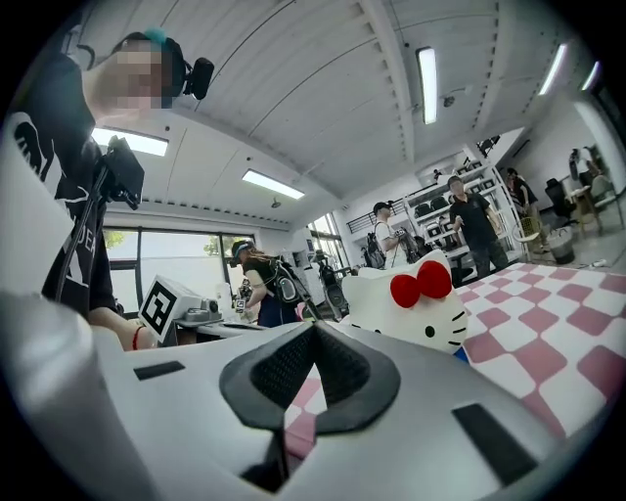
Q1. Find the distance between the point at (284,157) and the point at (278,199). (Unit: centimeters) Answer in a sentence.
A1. As the crow flies, the point at (284,157) to the point at (278,199) is 122.0cm.

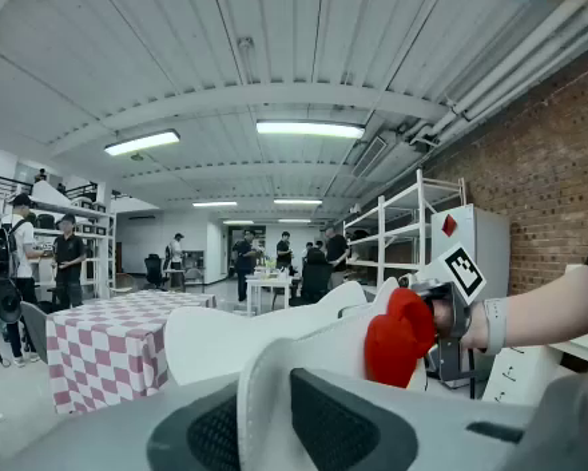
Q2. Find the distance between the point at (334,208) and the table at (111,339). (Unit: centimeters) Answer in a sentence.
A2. As the crow flies, the point at (334,208) to the table at (111,339) is 539.4cm.

